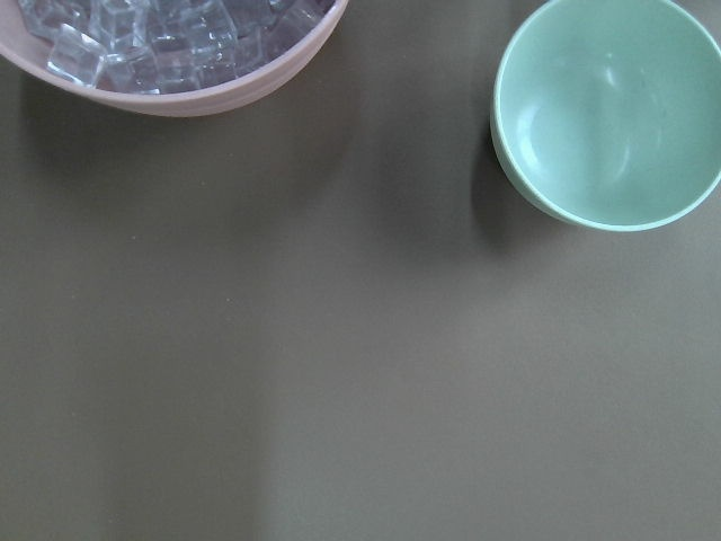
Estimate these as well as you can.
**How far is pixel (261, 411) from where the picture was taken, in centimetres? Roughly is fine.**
approx. 31 centimetres

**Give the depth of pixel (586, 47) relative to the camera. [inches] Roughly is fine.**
approx. 12 inches

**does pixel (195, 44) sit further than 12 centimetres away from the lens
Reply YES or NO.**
YES

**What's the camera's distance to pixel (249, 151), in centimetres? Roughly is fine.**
approx. 32 centimetres

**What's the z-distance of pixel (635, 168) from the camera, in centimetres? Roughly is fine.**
approx. 32 centimetres

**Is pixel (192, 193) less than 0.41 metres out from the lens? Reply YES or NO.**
YES

